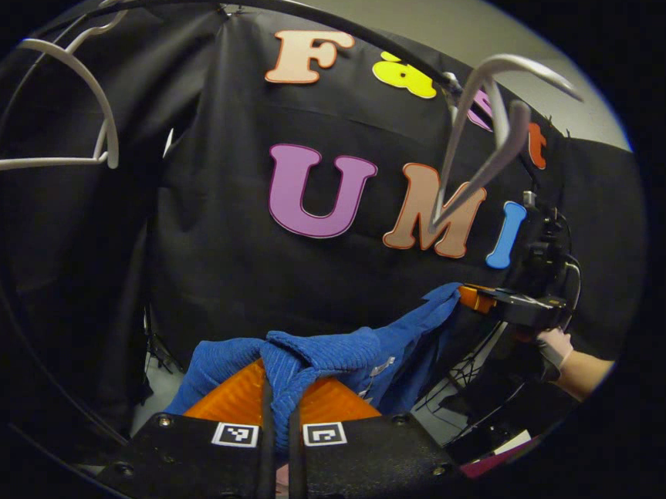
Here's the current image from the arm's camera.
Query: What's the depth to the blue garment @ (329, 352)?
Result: 11.6 centimetres
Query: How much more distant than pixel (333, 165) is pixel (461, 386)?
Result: 38.9 centimetres
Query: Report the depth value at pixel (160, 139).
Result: 48.0 centimetres
